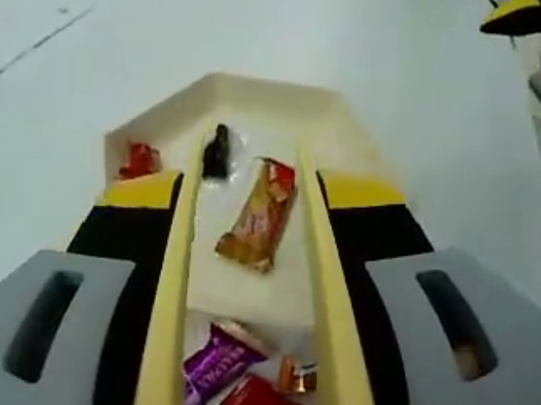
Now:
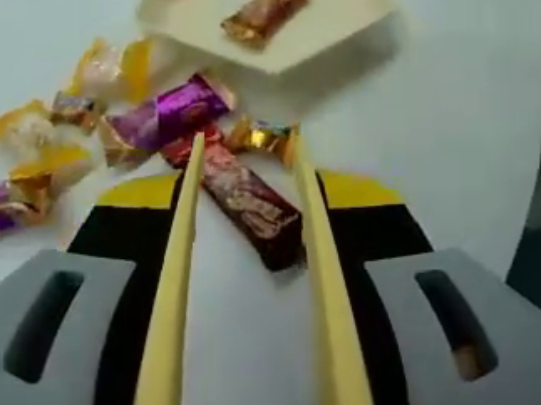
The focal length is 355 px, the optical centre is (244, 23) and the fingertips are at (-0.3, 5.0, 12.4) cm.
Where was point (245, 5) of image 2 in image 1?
[238, 219]
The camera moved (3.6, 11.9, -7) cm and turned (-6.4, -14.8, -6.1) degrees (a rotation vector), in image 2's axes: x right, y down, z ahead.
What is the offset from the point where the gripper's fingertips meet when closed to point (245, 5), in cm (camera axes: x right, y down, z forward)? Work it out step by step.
Same point in image 1: (238, 219)
Lens distortion: too large to triangulate
Depth by eye ≈ 28.3 cm
Right of the camera = (x - centre x) · depth / focal length = (245 - 244) · 28.3 / 355 = 0.1 cm
Down from the camera = (y - centre y) · depth / focal length = (5 - 23) · 28.3 / 355 = -1.4 cm
From the fingertips = (right, down, depth) - fingertips = (0.1, -1.4, 28.3) - (-0.3, 5.0, 12.4) = (0.4, -6.4, 15.9) cm
Would closing now pinch that exact spot? no
